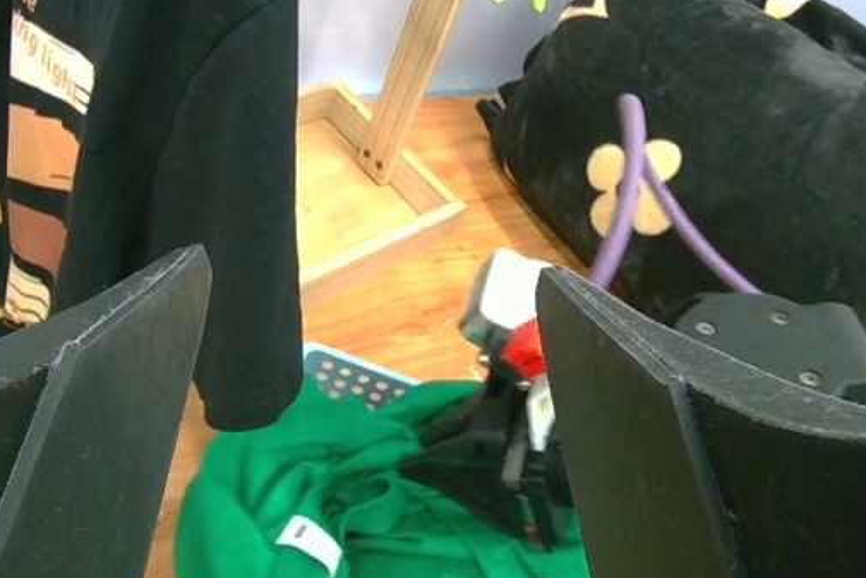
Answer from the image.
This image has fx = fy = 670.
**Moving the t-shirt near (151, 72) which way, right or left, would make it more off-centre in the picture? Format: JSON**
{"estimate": "left"}

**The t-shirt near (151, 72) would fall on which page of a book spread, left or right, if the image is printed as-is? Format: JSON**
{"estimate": "left"}

